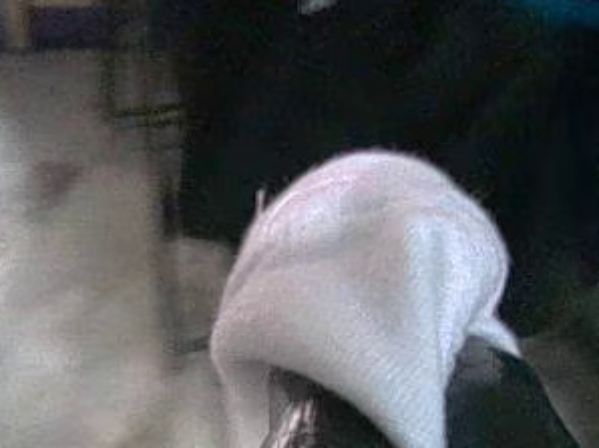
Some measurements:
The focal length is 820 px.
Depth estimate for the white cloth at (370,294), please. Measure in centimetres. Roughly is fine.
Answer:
It's 7 cm away.
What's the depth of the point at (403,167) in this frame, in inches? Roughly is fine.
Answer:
I'd say 3 in.
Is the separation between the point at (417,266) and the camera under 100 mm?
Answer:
Yes
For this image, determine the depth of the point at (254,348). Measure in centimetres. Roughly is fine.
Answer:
Close to 8 cm.
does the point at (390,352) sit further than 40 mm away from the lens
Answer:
Yes
